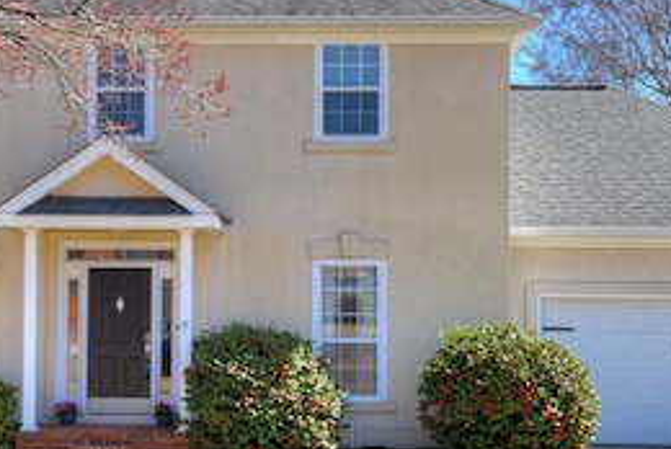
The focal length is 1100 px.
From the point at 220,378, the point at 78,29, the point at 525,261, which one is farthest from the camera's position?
the point at 525,261

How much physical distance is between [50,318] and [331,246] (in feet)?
12.3

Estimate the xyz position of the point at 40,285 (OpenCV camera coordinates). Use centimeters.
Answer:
(-380, 78, 1394)

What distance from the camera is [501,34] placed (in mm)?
14216

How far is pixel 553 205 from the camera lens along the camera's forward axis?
606 inches

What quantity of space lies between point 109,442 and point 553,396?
17.2 feet

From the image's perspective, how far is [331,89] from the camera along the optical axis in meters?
14.3

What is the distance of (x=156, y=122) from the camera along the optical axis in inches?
555

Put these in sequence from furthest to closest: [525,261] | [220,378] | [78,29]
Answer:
[525,261] > [220,378] > [78,29]

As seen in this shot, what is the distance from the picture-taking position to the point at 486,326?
45.4 ft

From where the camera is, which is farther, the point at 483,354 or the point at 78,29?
the point at 483,354

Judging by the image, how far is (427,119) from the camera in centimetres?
1424

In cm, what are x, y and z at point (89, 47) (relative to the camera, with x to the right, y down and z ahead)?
(-234, -168, 1028)

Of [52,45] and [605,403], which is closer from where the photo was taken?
[52,45]

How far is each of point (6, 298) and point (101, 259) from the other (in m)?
1.30

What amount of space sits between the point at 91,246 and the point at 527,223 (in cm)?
580

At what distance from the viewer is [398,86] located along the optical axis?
14.2m

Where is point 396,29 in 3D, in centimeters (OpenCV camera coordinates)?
(77, -250, 1410)

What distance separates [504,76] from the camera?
47.0 ft

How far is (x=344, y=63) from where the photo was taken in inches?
563

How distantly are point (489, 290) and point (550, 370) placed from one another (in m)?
1.64

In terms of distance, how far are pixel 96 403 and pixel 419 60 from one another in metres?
6.07

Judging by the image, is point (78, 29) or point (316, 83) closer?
point (78, 29)
